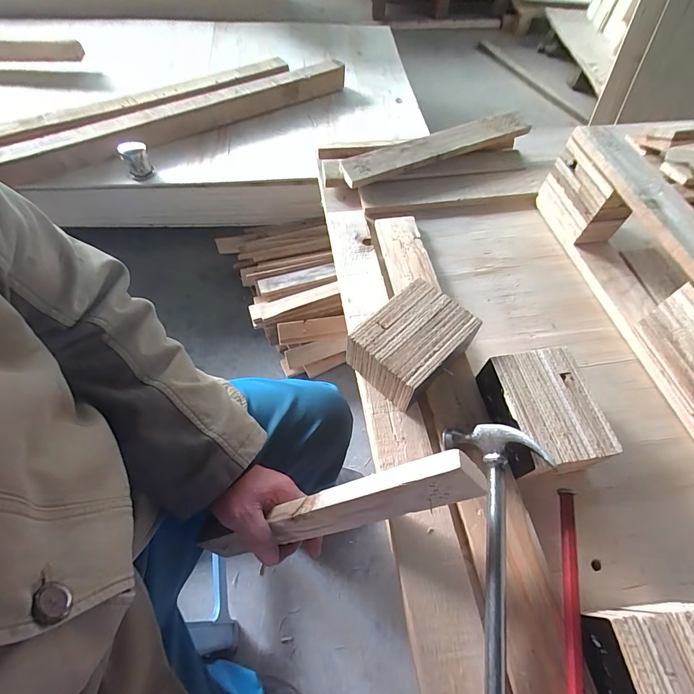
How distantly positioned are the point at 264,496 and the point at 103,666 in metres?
0.176

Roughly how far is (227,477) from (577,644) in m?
0.337

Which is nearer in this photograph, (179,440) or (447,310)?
(179,440)

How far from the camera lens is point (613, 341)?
0.497m

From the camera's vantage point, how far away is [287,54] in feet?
6.814

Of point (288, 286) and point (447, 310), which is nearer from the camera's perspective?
point (447, 310)

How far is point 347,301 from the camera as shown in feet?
1.623

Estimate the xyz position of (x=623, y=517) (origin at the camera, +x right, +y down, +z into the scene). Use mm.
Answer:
(279, 172, 378)

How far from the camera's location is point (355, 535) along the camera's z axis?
3.088ft

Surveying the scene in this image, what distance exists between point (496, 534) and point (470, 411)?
0.432 ft

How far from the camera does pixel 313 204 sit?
1365 millimetres

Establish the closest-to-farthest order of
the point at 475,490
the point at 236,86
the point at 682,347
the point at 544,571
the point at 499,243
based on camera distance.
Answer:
the point at 475,490 < the point at 544,571 < the point at 682,347 < the point at 499,243 < the point at 236,86

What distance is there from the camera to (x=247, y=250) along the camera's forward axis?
1360 mm

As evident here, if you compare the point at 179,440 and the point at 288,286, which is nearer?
the point at 179,440

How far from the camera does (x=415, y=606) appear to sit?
32.2 cm

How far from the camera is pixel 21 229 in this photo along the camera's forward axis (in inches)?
10.27

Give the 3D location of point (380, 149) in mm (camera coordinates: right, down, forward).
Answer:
(57, -341, 646)

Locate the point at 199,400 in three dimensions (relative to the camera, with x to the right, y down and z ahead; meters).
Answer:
(-0.154, 0.056, 0.391)

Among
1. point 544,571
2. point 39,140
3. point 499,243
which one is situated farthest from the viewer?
point 39,140

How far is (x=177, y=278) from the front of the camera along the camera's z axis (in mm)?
1279

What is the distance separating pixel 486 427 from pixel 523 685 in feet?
0.658

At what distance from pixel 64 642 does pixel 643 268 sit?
749 mm

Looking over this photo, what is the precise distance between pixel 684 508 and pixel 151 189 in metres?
1.461
